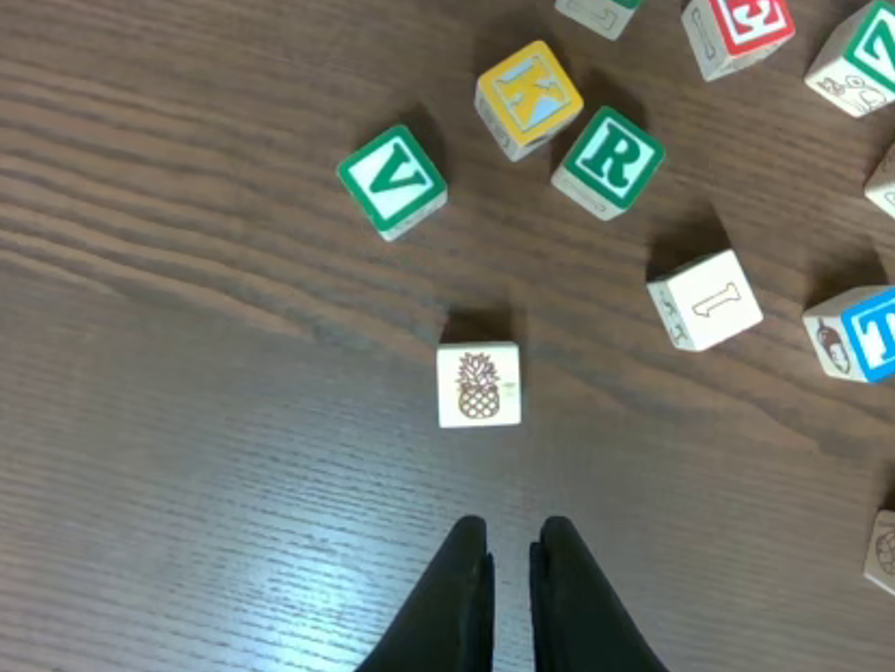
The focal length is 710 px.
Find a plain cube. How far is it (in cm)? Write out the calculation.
Pixel: (705, 301)
Edges: (689, 267), (723, 339)
Span in pixels = √((723 − 689)² + (339 − 267)²) = 80 px
Actual span ≈ 3.0 cm
Depth = focal length × actual span / span in pixels = 710 × 3.0 / 80 = 26.6 cm
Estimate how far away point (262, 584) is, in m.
0.28
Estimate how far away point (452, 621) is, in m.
0.07
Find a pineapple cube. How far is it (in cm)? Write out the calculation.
Pixel: (481, 366)
Edges: (477, 345), (480, 425)
Span in pixels = √((480 − 477)² + (425 − 345)²) = 80 px
Actual span ≈ 2.9 cm
Depth = focal length × actual span / span in pixels = 710 × 2.9 / 80 = 25.7 cm
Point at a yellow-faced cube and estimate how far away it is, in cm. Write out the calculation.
Pixel: (528, 100)
Edges: (502, 64), (551, 137)
Span in pixels = √((551 − 502)² + (137 − 64)²) = 88 px
Actual span ≈ 3.3 cm
Depth = focal length × actual span / span in pixels = 710 × 3.3 / 88 = 26.6 cm
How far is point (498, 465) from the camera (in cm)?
29.0
